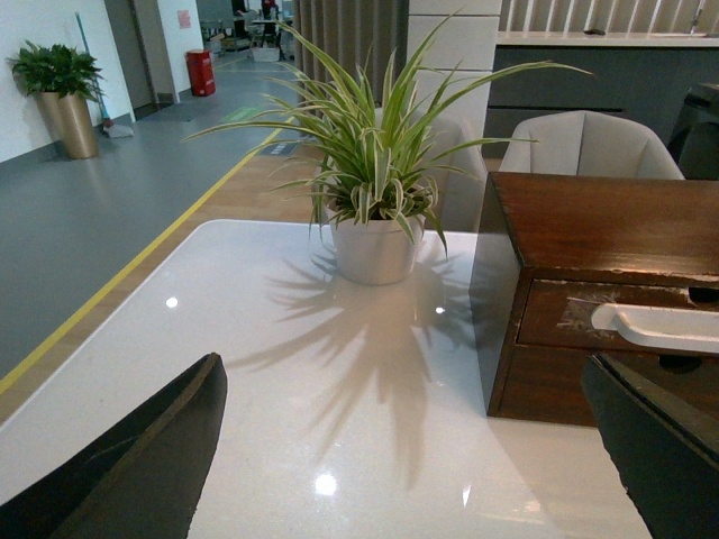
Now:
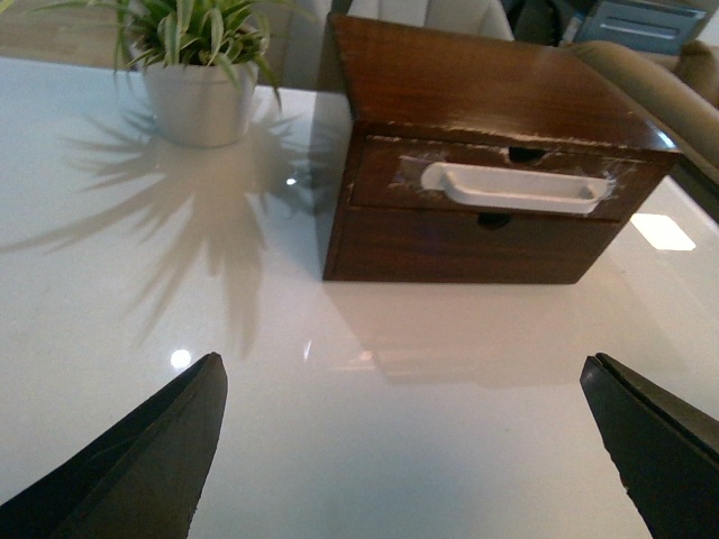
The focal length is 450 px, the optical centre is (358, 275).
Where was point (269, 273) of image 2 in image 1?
[433, 404]
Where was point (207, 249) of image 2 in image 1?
[377, 377]
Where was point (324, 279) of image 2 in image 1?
[488, 414]
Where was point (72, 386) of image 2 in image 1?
[261, 495]
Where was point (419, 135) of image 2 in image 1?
[587, 278]
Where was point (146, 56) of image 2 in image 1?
[338, 215]
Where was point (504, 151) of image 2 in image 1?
[684, 291]
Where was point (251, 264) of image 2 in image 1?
[416, 394]
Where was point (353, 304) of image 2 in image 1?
[519, 443]
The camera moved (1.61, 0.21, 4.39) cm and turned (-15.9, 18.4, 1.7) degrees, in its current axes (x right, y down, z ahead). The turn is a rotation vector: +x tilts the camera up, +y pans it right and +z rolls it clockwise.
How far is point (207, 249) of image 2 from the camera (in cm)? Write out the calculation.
Match in image 1: (377, 377)
Lens distortion: small
Without the rotation = (377, 377) rotated by (15.9, -18.4, -1.7) degrees = (231, 252)
Shift in x = 231 − 207 = 24 px
Pixels from centre = 231 − 358 = -127 px
Depth = (focal length × move right − pixels from centre × move ahead) ÷ shift = (450 × 1.61 − (-127) × 4.39) ÷ 24 = (724.5 − (-557.53)) ÷ 24 = 1282.03 ÷ 24 = 53.4 cm
